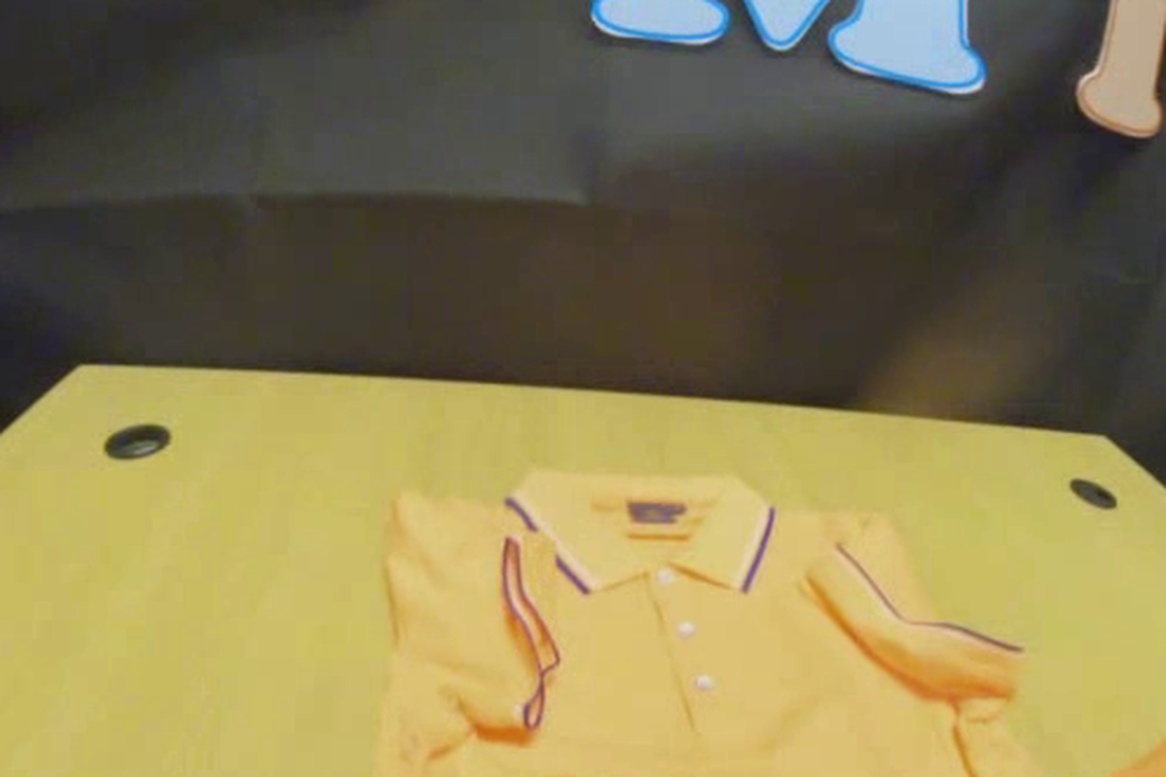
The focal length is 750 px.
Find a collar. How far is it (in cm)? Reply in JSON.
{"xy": [609, 518], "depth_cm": 50.9}
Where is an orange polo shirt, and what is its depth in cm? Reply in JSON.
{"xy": [673, 642], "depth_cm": 41.2}
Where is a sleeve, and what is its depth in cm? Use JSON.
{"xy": [963, 665], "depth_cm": 35.8}
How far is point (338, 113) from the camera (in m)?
0.57
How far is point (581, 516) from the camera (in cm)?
50.9
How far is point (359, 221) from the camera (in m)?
0.63
